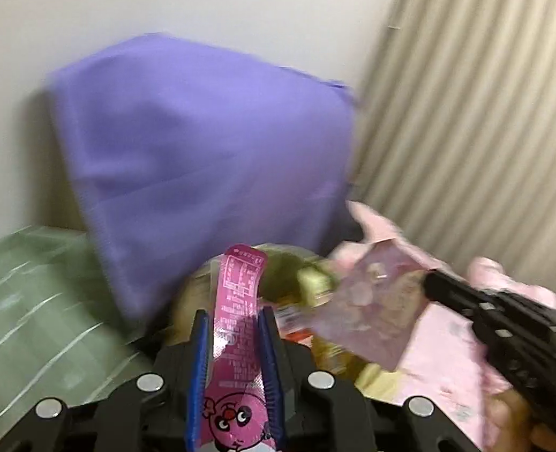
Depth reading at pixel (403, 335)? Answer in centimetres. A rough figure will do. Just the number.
20
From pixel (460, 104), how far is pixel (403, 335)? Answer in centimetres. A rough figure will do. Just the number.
192
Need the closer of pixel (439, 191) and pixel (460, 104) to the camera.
pixel (460, 104)
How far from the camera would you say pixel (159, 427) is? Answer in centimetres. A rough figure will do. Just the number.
6
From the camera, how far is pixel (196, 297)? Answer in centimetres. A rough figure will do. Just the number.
29
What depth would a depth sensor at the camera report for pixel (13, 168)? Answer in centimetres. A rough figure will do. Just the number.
23
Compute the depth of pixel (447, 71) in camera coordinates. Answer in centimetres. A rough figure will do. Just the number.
158
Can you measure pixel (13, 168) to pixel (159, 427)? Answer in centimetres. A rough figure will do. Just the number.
30
